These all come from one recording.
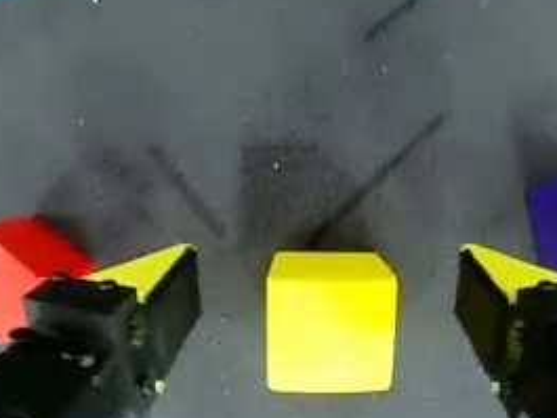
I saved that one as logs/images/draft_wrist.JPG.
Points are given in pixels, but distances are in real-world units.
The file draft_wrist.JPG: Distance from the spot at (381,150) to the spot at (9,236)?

~11.3 cm.

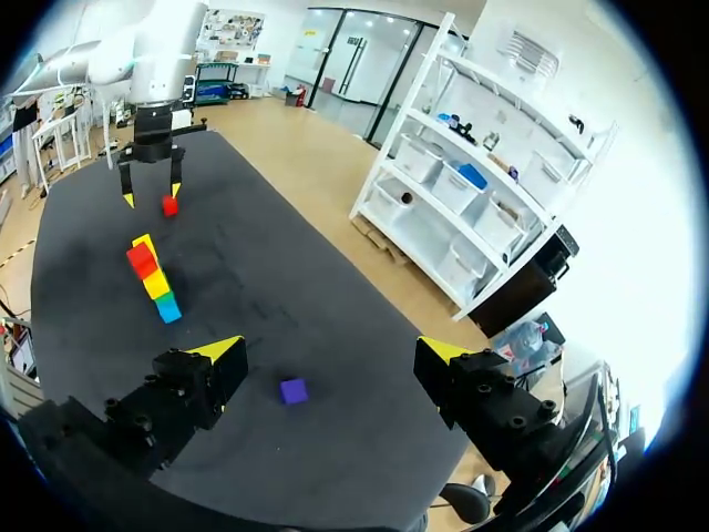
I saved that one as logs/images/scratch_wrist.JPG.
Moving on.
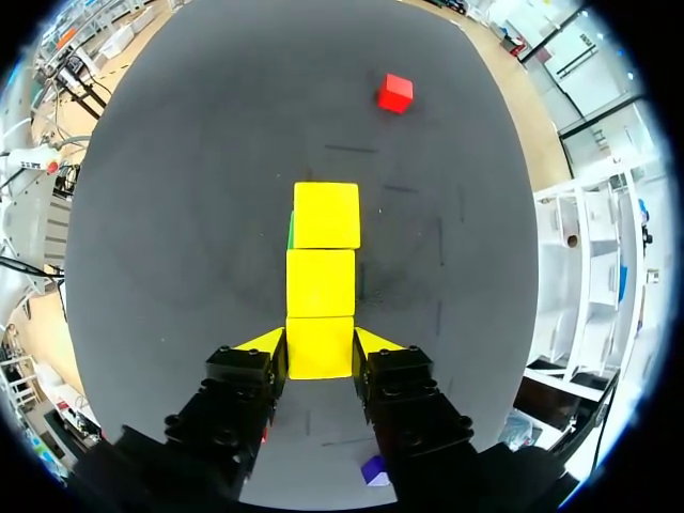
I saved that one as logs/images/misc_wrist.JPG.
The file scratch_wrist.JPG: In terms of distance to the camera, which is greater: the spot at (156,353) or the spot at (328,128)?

The spot at (328,128).

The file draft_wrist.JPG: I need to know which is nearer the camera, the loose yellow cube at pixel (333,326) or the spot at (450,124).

The loose yellow cube at pixel (333,326).

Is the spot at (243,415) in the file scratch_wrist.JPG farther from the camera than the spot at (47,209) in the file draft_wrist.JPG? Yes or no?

Yes.

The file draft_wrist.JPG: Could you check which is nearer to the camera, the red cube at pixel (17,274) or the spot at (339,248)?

The red cube at pixel (17,274).

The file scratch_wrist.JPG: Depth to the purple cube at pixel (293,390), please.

~26.2 cm.

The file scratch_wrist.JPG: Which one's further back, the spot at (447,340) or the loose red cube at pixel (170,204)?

The spot at (447,340).

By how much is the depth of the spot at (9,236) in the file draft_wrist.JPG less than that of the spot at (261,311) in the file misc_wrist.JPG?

6.4 cm.

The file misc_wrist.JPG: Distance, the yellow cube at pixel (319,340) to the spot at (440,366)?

~18.0 cm.

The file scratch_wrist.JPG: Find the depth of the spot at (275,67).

~281.8 cm.

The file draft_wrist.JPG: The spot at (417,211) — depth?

~12.7 cm.

